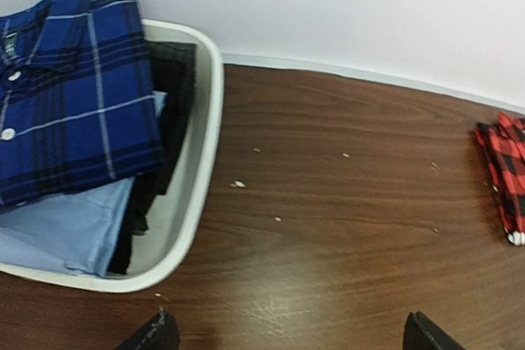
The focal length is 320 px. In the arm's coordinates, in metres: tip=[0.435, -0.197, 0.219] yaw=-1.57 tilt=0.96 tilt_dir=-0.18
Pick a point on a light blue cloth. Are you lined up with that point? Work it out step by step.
Light blue cloth: pixel (65, 233)
Spot straight below the gripper: (233, 330)
Gap right in the picture: about -0.152 m
Gap up in the picture: about 0.056 m
Picture right, in the arm's axes = (cos(yaw), sin(yaw)) = (cos(-1.57), sin(-1.57)) = (0.001, -1.000)
Picture up, in the arm's axes = (-sin(yaw), cos(yaw)) = (1.000, 0.001)
Move = gap right * picture right + gap up * picture up = -0.152 * (0.001, -1.000) + 0.056 * (1.000, 0.001) = (0.056, 0.152) m
New position = tip + move = (0.435, -0.197) + (0.056, 0.152) = (0.491, -0.045) m
Distance to move = sqrt(0.056^2 + 0.152^2) = 0.162 m
Lined up (within 0.02 m)? 0.162 >= 0.02, so no
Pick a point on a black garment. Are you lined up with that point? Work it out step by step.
Black garment: pixel (171, 59)
Spot straight below the gripper: (233, 330)
Gap right in the picture: about -0.096 m
Gap up in the picture: about 0.245 m
Picture right, in the arm's axes = (cos(yaw), sin(yaw)) = (cos(-1.57), sin(-1.57)) = (0.001, -1.000)
Picture up, in the arm's axes = (-sin(yaw), cos(yaw)) = (1.000, 0.001)
Move = gap right * picture right + gap up * picture up = -0.096 * (0.001, -1.000) + 0.245 * (1.000, 0.001) = (0.245, 0.096) m
New position = tip + move = (0.435, -0.197) + (0.245, 0.096) = (0.680, -0.101) m
Distance to move = sqrt(0.245^2 + 0.096^2) = 0.263 m
Lined up (within 0.02 m)? 0.263 >= 0.02, so no
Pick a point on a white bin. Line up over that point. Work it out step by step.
White bin: pixel (200, 144)
Spot straight below the gripper: (233, 330)
Gap right in the picture: about -0.048 m
Gap up in the picture: about 0.154 m
Picture right, in the arm's axes = (cos(yaw), sin(yaw)) = (cos(-1.57), sin(-1.57)) = (0.001, -1.000)
Picture up, in the arm's axes = (-sin(yaw), cos(yaw)) = (1.000, 0.001)
Move = gap right * picture right + gap up * picture up = -0.048 * (0.001, -1.000) + 0.154 * (1.000, 0.001) = (0.154, 0.048) m
New position = tip + move = (0.435, -0.197) + (0.154, 0.048) = (0.589, -0.149) m
Distance to move = sqrt(0.154^2 + 0.048^2) = 0.161 m
Lined up to begin with (within 0.02 m)? 0.161 >= 0.02, so no
